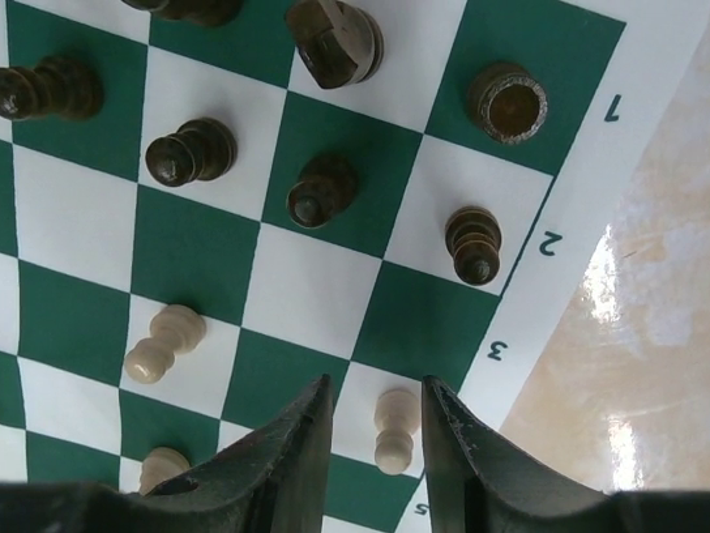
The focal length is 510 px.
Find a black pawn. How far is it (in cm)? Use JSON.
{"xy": [200, 150], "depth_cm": 12.4}
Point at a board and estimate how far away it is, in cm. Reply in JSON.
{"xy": [84, 247], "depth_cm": 15.8}
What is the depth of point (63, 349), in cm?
17.6
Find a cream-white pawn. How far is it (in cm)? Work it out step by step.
Pixel: (176, 329)
Endpoints: (131, 376), (195, 312)
Span in the image = sqrt((195 - 131)^2 + (376 - 312)^2) = 91 px
True span ≈ 2.7 cm
Depth = focal length * true span / span in the image = 510 * 2.7 / 91 = 15.1 cm
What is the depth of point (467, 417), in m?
0.110
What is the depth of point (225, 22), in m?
0.124
